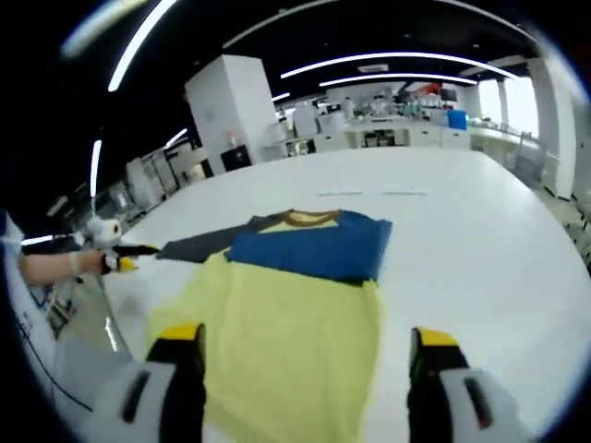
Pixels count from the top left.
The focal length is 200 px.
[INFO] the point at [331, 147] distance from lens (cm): 222
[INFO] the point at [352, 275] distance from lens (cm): 26
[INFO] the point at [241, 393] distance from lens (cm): 15
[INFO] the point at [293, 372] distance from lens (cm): 17
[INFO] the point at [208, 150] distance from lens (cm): 274
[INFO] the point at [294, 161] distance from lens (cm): 105
